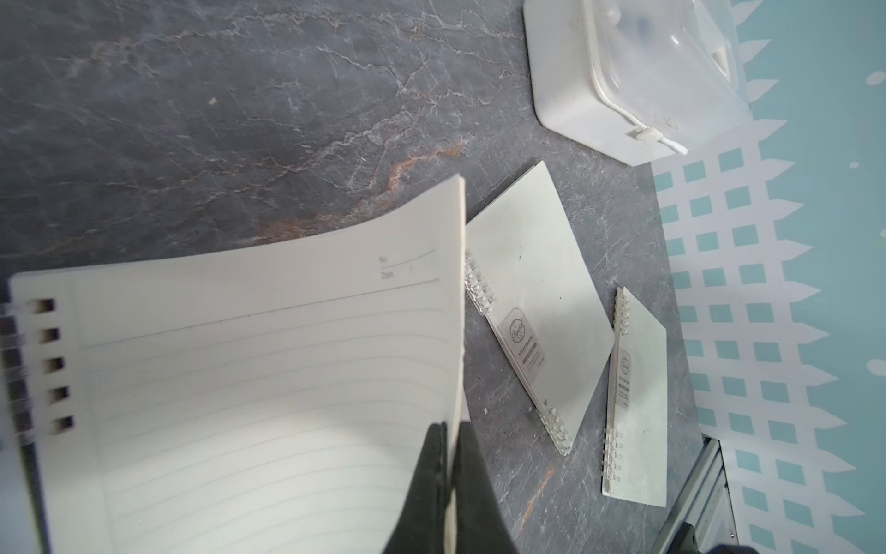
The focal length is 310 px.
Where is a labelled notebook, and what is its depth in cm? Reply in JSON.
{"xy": [527, 280], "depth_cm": 27.2}
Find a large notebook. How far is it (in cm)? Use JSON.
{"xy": [241, 383], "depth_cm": 14.3}
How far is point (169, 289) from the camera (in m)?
0.134
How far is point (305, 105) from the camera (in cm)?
17.9
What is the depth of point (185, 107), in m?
0.144
